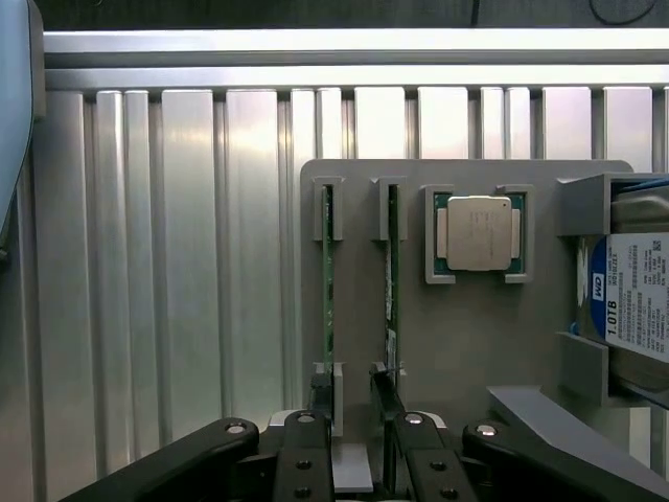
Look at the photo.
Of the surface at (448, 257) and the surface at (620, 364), the surface at (620, 364) is higher.
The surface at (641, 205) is 57 mm above the table.
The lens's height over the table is 255 mm.
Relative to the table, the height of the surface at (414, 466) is 171 mm.
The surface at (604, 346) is 35 mm above the table.
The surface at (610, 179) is 39 mm above the table.
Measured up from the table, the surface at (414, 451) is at 165 mm.
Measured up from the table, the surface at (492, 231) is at 17 mm.
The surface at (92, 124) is 0 mm above the table.
